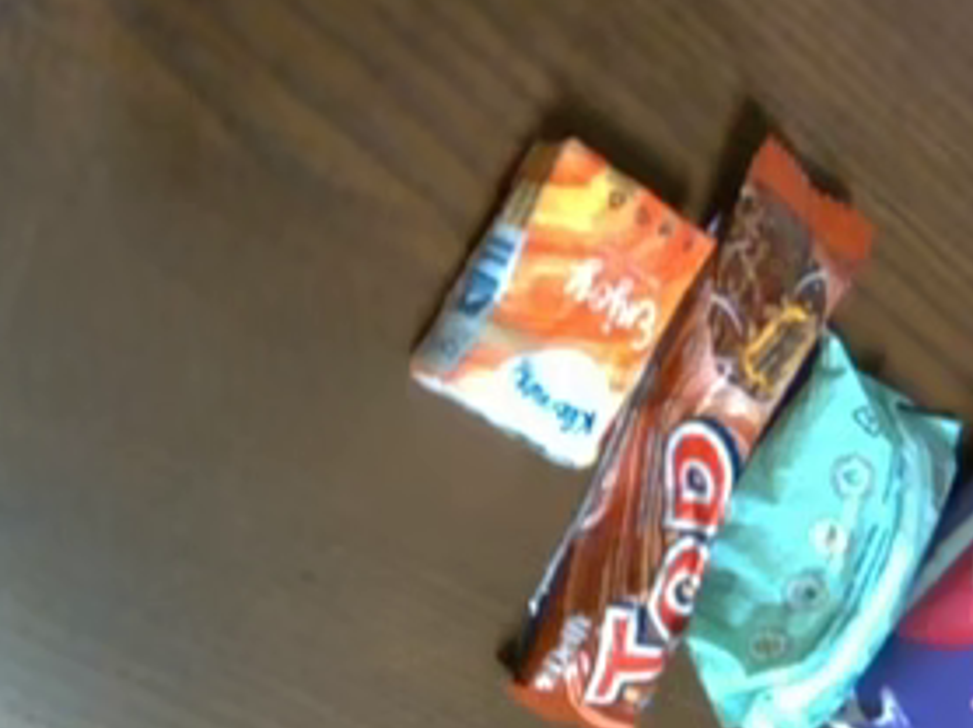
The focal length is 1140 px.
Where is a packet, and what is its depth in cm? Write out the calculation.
Position in the image: (610, 607)
Endpoints: (557, 718), (814, 189)
Span in pixels = √((814 - 557)² + (718 - 189)²) = 588 px
Actual span ≈ 17.0 cm
Distance = focal length × actual span / span in pixels = 1140 × 17.0 / 588 = 33.0 cm
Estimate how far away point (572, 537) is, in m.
0.344
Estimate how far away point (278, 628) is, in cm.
32.5
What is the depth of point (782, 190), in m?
0.317
